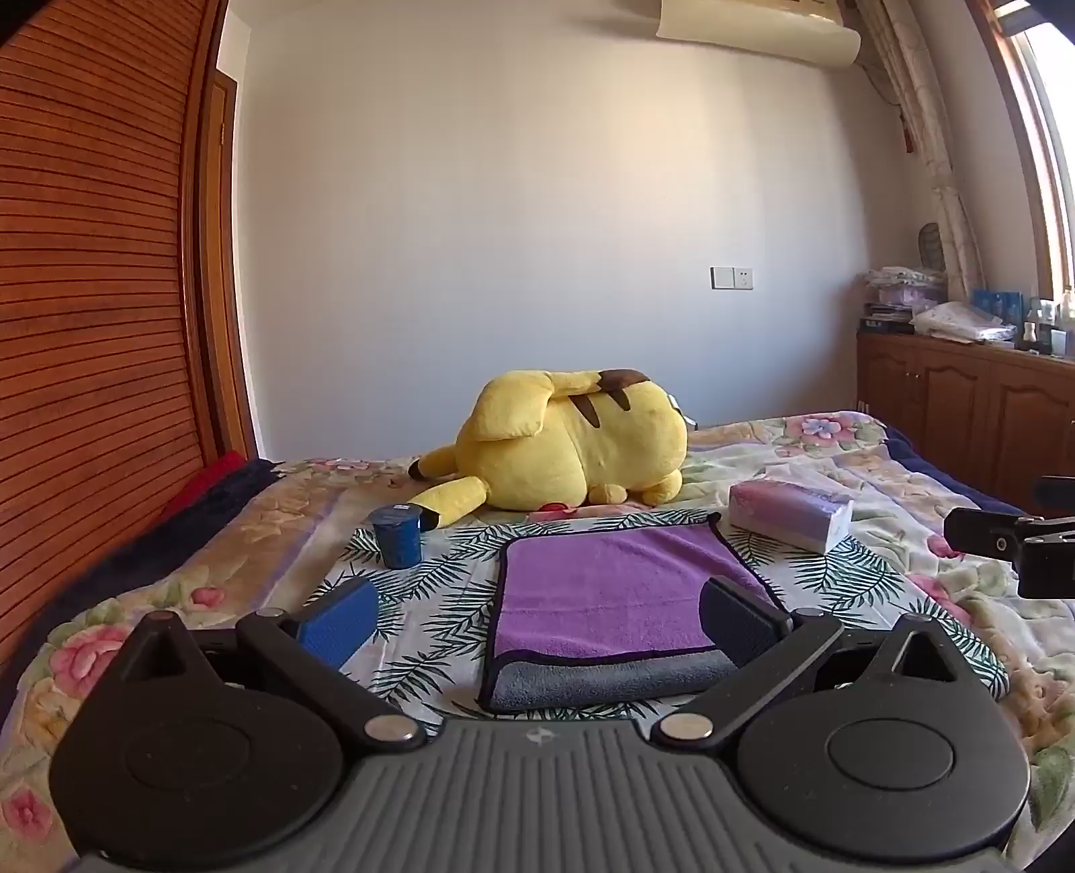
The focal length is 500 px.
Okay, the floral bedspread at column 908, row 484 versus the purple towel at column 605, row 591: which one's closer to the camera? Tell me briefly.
The purple towel, it seems.

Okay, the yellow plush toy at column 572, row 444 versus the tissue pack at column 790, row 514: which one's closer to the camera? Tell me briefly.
The tissue pack, it seems.

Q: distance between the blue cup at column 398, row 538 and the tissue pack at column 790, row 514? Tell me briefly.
Looks like 47.2 centimetres.

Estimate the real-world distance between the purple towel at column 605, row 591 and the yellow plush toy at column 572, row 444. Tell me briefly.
Best guess: 32.4 centimetres.

